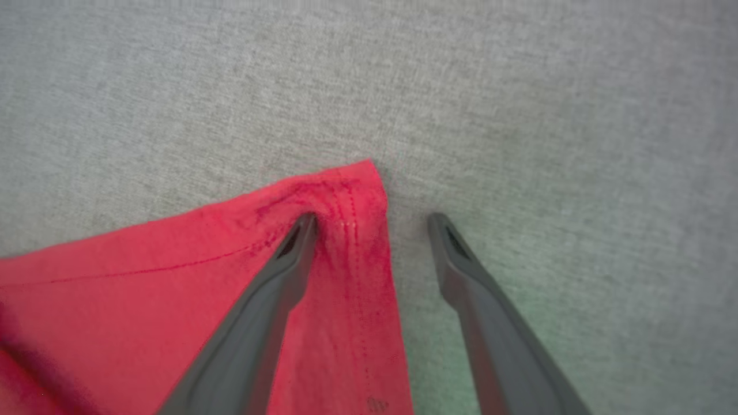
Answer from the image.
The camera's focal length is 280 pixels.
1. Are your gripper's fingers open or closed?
They are open, with a gap between the two tips.
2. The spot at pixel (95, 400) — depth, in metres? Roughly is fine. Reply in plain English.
Looks like 0.11m.
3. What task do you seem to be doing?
Handling a cloth, perhaps to grasp or fold it.
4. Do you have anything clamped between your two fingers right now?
No, nothing is clamped between them, though the left finger is over or against the red fabric near its corner.
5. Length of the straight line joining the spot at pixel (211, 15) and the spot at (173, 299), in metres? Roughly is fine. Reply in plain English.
Straight line: 0.11m.
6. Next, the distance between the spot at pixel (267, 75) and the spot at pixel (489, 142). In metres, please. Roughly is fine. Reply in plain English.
About 0.08m apart.
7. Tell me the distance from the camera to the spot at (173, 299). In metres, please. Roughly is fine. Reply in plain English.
Approximately 0.11m.
